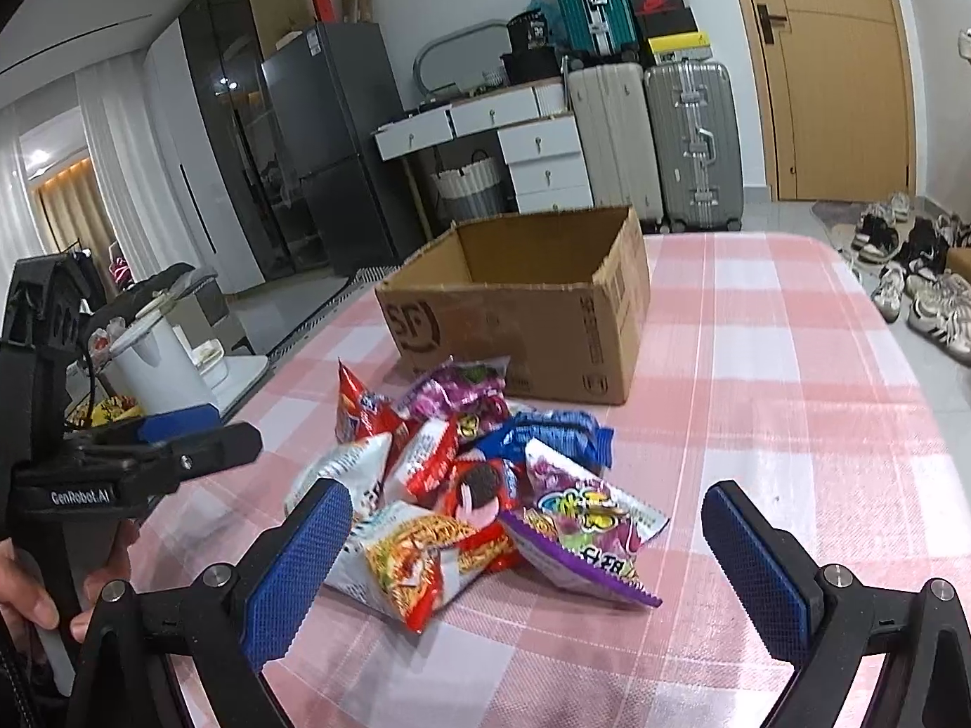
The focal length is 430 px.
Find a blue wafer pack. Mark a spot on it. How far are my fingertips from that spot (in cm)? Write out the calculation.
Where the fingertips would meet: at (529, 479), depth ≈ 12.9 cm
Blue wafer pack: at (570, 432), depth ≈ 28.4 cm
Ahead = object depth − fingertip depth = 28.4 − 12.9 = 15.5 cm
Right of the fingertips ≈ 2.9 cm
Down from the fingertips ≈ 1.1 cm
Distance = √(ahead² + right² + down²) = √(15.5² + 2.9² + 1.1²) = 15.8 cm
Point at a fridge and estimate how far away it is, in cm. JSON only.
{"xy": [332, 90], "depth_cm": 199.3}
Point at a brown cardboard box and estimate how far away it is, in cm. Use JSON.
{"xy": [547, 289], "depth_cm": 31.2}
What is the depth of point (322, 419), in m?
0.445
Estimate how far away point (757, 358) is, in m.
0.358
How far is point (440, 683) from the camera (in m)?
0.194
